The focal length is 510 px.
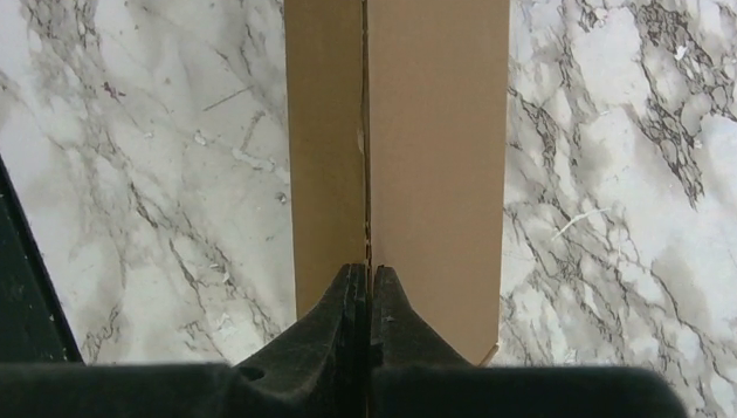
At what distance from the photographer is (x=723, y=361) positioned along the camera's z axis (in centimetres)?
29.5

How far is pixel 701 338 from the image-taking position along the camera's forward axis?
295 millimetres

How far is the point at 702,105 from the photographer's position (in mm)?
290

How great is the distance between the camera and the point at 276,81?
298 mm

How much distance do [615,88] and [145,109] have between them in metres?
0.276

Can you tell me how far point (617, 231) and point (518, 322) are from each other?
80mm

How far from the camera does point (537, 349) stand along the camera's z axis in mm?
299

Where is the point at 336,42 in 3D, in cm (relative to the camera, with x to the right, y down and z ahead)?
(-0.9, -4.5, 13.9)

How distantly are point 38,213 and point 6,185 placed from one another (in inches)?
1.04

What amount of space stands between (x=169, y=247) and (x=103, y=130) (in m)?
0.078

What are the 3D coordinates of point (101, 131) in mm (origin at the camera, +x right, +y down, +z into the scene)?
(-156, -45, 303)

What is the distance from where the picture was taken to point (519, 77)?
0.293 meters

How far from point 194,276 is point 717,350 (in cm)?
31.7

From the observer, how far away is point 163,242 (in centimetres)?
30.4

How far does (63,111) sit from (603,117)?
317 mm

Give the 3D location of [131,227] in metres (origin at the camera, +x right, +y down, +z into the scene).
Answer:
(-0.139, 0.011, 0.304)

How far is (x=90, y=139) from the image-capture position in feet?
0.995

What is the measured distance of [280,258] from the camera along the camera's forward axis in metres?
0.302
